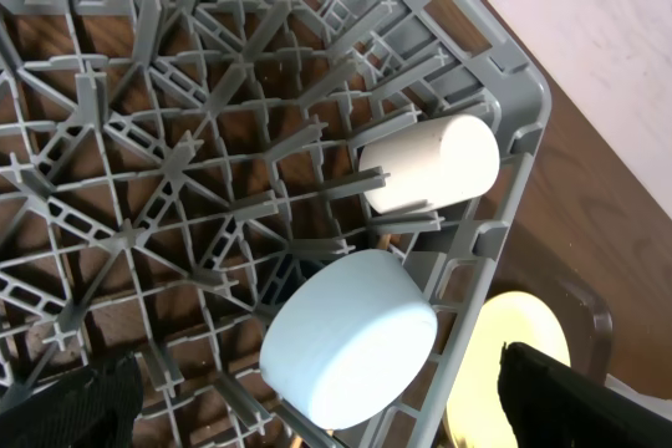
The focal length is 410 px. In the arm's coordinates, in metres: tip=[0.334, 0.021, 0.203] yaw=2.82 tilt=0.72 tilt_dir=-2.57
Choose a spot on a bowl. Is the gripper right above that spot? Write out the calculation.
Bowl: at (347, 336)
Where the gripper would land: (170, 295)
Error right in the picture ~ 0.071 m
Error up in the picture ~ -0.014 m
Picture right, in the arm's axes = (cos(yaw), sin(yaw)) = (cos(2.82), sin(2.82)) = (-0.949, 0.316)
Picture up, in the arm's axes = (-sin(yaw), cos(yaw)) = (-0.316, -0.949)
Move = error right * picture right + error up * picture up = 0.071 * (-0.949, 0.316) + (-0.014) * (-0.316, -0.949) = (-0.063, 0.036) m
New position = tip + move = (0.334, 0.021) + (-0.063, 0.036) = (0.271, 0.057) m
Distance to move = sqrt((-0.063)**2 + 0.036**2) = 0.073 m
Lined up (within 0.02 m)? 0.073 >= 0.02, so no
